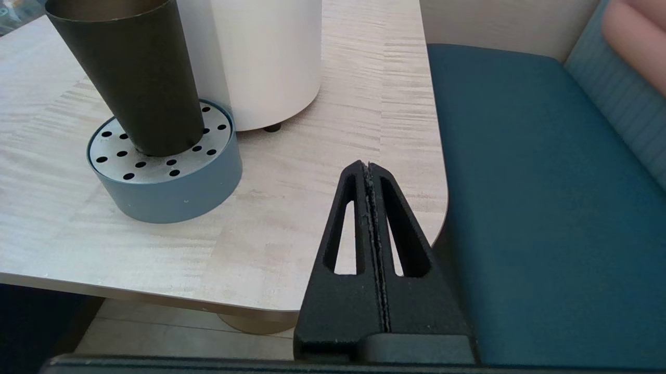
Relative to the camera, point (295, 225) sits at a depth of 28.9 centimeters.
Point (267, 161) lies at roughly 34.4 centimeters from the camera.
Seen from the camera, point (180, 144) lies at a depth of 27.5 centimeters.
